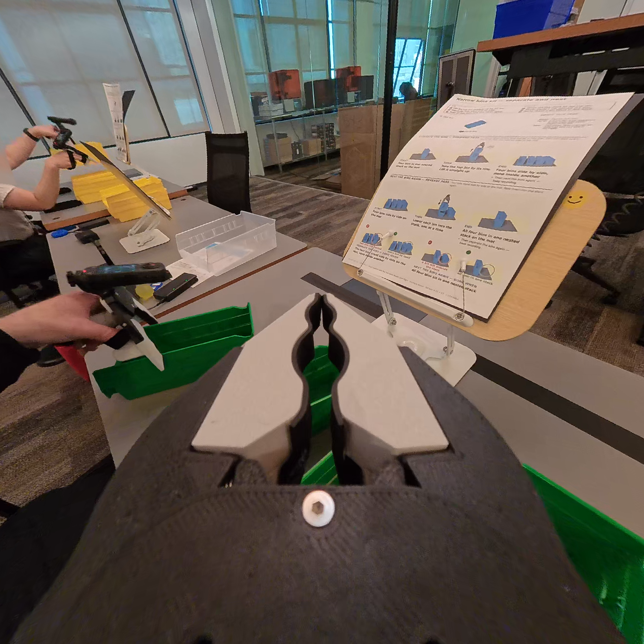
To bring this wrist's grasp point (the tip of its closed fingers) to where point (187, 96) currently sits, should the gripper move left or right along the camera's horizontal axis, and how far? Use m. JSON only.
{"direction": "left", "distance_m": 2.104}

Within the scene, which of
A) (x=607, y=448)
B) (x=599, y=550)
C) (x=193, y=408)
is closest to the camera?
(x=193, y=408)

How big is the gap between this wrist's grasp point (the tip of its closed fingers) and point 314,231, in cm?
287.4

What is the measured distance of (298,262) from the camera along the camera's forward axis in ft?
3.055

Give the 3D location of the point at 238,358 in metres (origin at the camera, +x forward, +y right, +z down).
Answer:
(0.090, -0.027, 0.012)

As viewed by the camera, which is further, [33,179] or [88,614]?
[33,179]

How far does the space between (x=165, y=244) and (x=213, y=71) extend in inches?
186.93

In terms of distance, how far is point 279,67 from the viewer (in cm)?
450.4

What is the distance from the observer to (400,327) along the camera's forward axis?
0.628 metres

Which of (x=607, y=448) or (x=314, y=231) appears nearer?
(x=607, y=448)

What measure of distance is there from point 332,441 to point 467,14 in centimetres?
593.5

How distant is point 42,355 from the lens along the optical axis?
1.630 m

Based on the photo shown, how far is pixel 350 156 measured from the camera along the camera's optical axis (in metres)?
3.366

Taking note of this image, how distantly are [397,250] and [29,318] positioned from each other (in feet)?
1.879

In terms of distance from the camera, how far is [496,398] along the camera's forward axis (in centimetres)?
47.6

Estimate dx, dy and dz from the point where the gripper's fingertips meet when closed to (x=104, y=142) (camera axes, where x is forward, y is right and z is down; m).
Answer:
(3.647, -3.059, -2.506)

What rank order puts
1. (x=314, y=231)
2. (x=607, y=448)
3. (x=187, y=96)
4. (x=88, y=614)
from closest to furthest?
(x=88, y=614)
(x=607, y=448)
(x=314, y=231)
(x=187, y=96)

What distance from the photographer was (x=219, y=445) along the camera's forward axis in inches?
2.51

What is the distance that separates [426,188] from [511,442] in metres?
0.438

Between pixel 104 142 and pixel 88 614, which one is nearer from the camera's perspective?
pixel 88 614

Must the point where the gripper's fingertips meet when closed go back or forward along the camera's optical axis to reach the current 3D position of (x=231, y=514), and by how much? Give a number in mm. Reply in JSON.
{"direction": "back", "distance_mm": 104}

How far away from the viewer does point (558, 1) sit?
1.036 m

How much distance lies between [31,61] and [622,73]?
18.005ft

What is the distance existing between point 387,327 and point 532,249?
0.321m

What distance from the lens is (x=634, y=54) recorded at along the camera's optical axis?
954 millimetres

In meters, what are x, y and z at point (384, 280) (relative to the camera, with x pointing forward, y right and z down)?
(0.469, 0.109, -0.072)

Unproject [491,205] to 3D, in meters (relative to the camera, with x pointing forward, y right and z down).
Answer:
(0.404, 0.254, -0.175)
